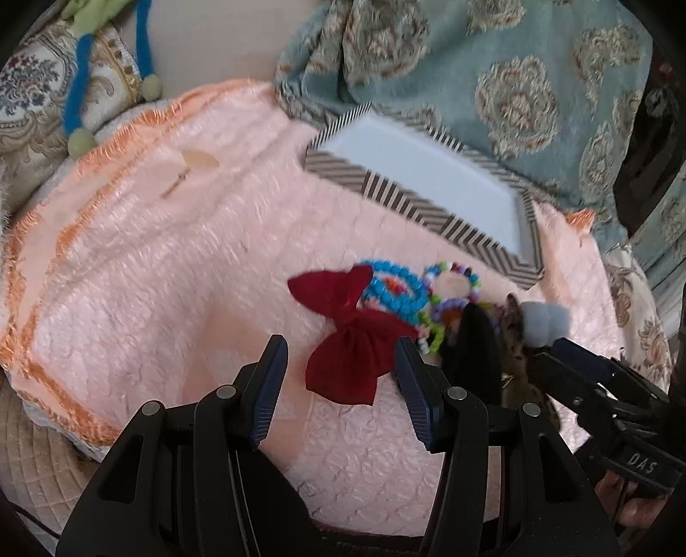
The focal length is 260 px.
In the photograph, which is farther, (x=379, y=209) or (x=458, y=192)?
(x=458, y=192)

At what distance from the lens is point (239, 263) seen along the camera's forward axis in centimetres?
20.7

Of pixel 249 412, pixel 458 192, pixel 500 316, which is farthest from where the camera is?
pixel 458 192

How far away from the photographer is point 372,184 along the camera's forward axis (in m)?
0.277

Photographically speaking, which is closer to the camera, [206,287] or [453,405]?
[453,405]

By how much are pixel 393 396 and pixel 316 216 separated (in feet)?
0.590

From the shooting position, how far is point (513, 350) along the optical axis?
199 mm

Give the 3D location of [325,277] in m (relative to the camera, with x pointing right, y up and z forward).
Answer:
(-0.011, 0.003, 0.200)

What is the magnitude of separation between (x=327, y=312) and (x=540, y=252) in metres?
0.298

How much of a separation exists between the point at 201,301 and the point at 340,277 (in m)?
0.108

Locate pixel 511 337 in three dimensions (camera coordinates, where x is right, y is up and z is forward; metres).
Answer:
(0.159, -0.053, 0.204)

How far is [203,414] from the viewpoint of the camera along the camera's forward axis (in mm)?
63

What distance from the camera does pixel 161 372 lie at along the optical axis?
15.0 cm

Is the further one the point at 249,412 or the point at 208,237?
the point at 208,237

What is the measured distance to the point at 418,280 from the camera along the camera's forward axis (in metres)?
0.241

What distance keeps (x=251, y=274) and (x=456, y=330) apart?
18.2 centimetres

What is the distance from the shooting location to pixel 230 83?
1.334 feet

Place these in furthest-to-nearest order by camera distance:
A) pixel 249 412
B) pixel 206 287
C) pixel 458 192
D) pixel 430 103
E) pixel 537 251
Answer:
1. pixel 430 103
2. pixel 458 192
3. pixel 537 251
4. pixel 206 287
5. pixel 249 412

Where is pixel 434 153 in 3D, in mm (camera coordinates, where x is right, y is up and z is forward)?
(162, 218, 396)

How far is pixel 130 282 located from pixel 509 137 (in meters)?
0.629

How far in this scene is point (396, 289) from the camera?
0.222m

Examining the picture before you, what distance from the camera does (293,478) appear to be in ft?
0.450

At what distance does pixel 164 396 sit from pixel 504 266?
35.9 cm
